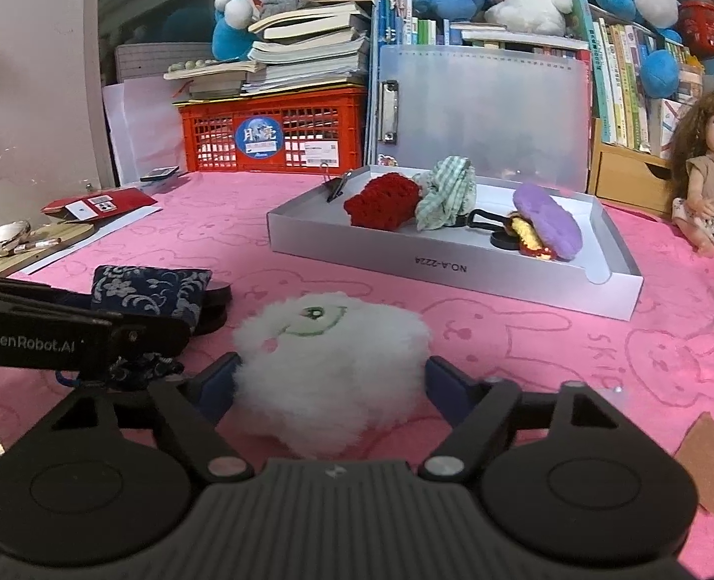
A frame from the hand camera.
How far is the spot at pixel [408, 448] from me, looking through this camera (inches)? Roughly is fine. 6 inches
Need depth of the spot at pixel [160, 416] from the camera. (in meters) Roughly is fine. 0.07 meters
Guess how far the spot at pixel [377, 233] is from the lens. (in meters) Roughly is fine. 0.27 meters
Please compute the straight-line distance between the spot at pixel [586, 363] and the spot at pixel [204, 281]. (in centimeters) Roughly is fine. 24 centimeters
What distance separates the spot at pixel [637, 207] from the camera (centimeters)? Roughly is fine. 45 centimeters
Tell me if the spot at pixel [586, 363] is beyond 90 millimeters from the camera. yes
